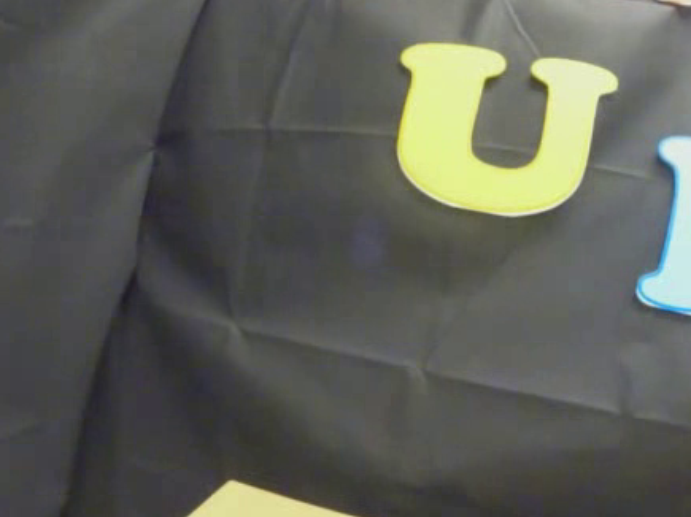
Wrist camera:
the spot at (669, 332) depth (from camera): 739 millimetres.
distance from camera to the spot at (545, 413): 808 millimetres.
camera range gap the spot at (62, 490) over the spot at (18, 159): 207 millimetres.
